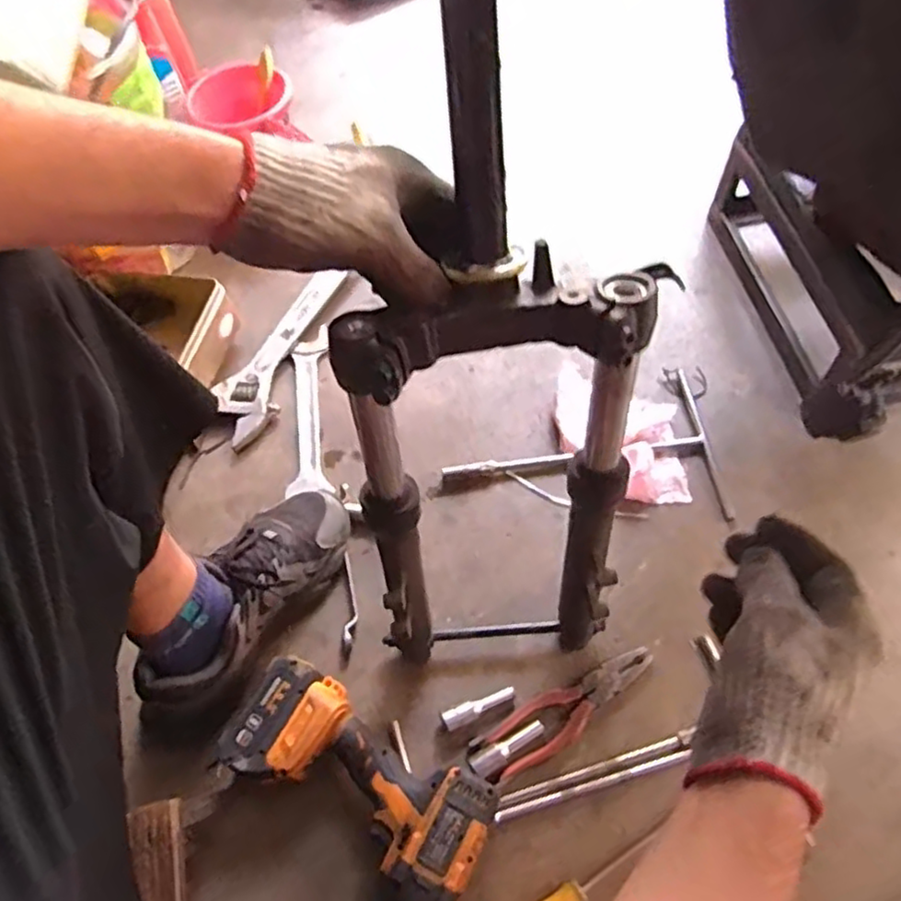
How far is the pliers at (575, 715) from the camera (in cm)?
63.8
